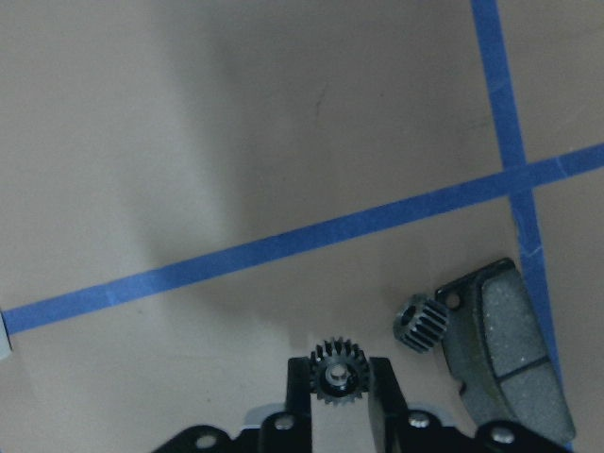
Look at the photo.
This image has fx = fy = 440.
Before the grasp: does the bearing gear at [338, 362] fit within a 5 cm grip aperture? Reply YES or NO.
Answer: YES
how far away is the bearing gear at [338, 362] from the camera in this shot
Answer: 15 cm
